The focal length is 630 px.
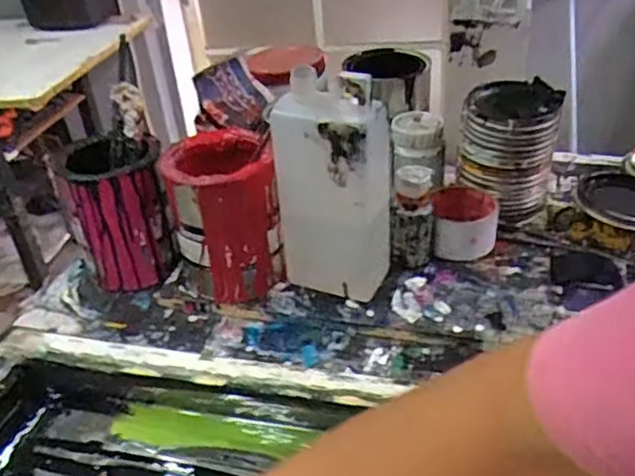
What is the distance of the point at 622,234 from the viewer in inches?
26.45

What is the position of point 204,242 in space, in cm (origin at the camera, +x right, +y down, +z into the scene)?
(-10.8, 0.5, 60.7)

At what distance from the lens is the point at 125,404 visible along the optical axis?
21.94 inches

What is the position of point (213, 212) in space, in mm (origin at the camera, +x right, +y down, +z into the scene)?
(-96, -24, 586)

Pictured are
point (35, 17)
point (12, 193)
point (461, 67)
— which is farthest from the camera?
point (35, 17)

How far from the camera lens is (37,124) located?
1.658 metres

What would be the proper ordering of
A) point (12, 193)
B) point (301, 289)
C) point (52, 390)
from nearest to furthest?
point (52, 390)
point (301, 289)
point (12, 193)

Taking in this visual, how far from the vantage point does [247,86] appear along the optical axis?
725mm

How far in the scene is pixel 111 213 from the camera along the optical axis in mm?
646

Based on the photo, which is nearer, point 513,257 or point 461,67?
point 513,257

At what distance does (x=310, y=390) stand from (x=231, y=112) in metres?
0.346

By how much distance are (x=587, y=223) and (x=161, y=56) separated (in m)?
1.697

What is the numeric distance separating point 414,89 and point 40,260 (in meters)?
1.303

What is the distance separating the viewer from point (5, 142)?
1.638m

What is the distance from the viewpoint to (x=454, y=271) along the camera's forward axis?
25.60 inches

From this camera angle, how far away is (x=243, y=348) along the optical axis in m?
0.612

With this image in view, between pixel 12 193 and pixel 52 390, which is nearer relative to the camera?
pixel 52 390

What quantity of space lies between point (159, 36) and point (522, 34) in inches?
62.68

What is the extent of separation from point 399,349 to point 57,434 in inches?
12.05

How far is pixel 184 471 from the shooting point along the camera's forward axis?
499mm

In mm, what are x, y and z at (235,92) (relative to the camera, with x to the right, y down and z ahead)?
(-92, -164, 713)

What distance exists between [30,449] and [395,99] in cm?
52.7

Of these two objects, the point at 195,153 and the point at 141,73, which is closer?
the point at 195,153
